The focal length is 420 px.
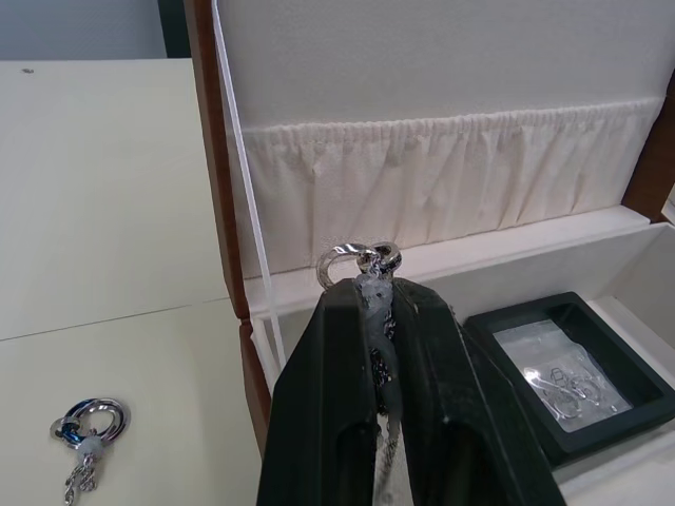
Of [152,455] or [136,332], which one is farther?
[136,332]

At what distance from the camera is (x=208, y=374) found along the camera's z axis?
194 millimetres

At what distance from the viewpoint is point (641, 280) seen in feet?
0.73

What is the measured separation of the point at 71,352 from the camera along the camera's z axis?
0.20 metres

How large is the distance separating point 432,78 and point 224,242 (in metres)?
0.10

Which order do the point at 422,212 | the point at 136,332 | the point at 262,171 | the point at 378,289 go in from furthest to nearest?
the point at 136,332
the point at 422,212
the point at 262,171
the point at 378,289

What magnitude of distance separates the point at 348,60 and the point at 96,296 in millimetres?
184

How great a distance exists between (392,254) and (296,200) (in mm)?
62

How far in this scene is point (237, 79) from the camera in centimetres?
12.9

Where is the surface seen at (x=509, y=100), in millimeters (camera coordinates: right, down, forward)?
(71, -62, 171)

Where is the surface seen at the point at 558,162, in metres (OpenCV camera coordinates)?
(0.104, -0.042, 0.194)

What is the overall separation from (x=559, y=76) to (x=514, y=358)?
0.12 meters

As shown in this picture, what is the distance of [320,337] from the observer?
72mm

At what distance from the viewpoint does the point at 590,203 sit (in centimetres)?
21.8

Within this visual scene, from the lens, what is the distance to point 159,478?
159 millimetres

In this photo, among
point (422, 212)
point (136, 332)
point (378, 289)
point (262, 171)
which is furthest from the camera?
point (136, 332)

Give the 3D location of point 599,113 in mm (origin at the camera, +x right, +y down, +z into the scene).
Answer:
(121, -64, 190)

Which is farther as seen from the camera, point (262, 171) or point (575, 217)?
point (575, 217)

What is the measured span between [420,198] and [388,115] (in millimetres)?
38

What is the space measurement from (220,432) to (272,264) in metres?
0.08

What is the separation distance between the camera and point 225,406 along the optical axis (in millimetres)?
183

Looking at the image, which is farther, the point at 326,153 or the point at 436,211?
the point at 436,211

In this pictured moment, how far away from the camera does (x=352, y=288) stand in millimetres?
89
